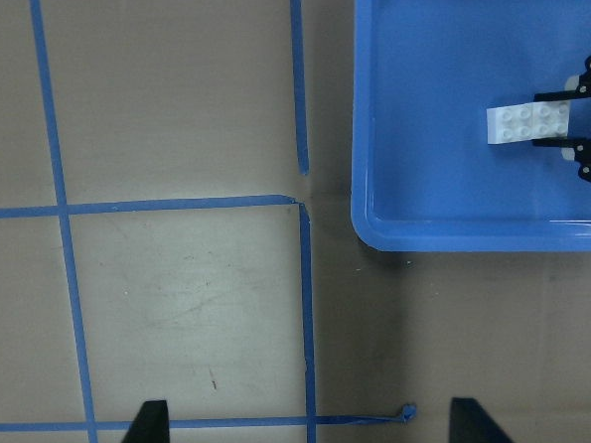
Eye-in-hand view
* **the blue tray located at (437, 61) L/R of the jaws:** Right.
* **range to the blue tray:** 0.427 m.
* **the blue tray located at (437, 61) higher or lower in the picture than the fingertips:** Higher.
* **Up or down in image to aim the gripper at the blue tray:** Up.
